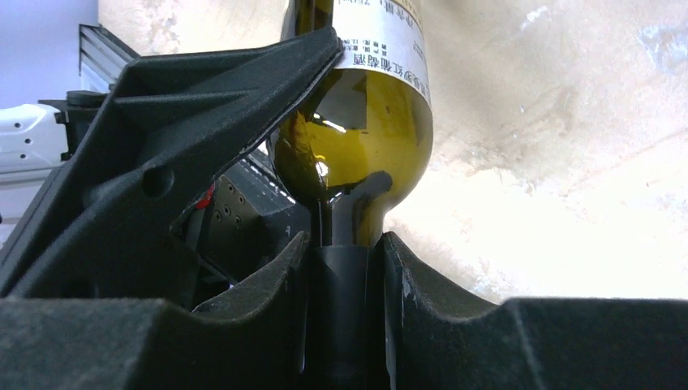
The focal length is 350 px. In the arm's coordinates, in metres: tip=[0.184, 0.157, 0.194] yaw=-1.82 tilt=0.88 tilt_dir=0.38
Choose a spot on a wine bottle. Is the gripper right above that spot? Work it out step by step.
Wine bottle: pixel (350, 149)
Going straight down, the gripper lands at: (476, 179)
Gap right in the picture ≈ 0.012 m (measured parallel to the ground, though from here the point appears left of the landing spot)
Gap up in the picture ≈ 0.038 m
Picture right, in the arm's axes = (cos(yaw), sin(yaw)) = (cos(-1.82), sin(-1.82)) = (-0.247, -0.969)
Picture up, in the arm's axes = (-sin(yaw), cos(yaw)) = (0.969, -0.247)
Move = gap right * picture right + gap up * picture up = 0.012 * (-0.247, -0.969) + 0.038 * (0.969, -0.247) = (0.034, -0.021) m
Goal = tip + move = (0.184, 0.157) + (0.034, -0.021) = (0.218, 0.136) m
Length of the move = sqrt(0.034^2 + (-0.021)^2) = 0.040 m
Lined up (within 0.02 m)? 0.040 >= 0.02, so no
